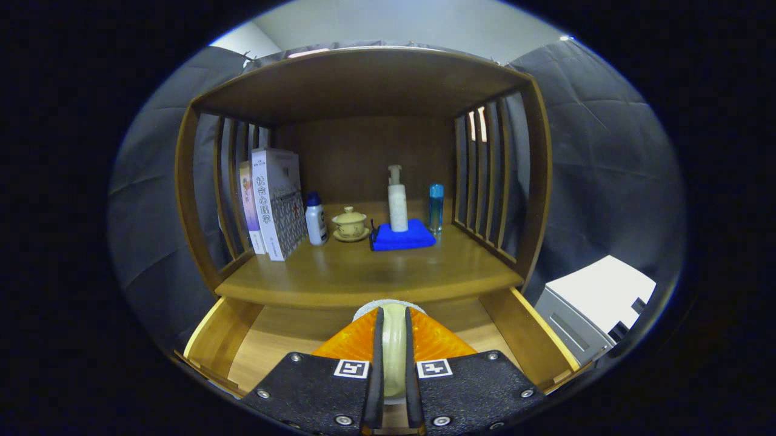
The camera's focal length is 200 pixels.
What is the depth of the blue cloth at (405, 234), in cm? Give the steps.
Physical size ≈ 12.7 cm
Edge pixels: (374, 238), (429, 231)
Apparent size = √((429 - 374)² + (238 - 231)²) = 55 px
Distance from the camera = focal length · physical size / apparent size = 200 · 12.7 / 55 = 46.2 cm
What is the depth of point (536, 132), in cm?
19.9
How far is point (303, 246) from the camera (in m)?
0.432
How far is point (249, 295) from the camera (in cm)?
23.4
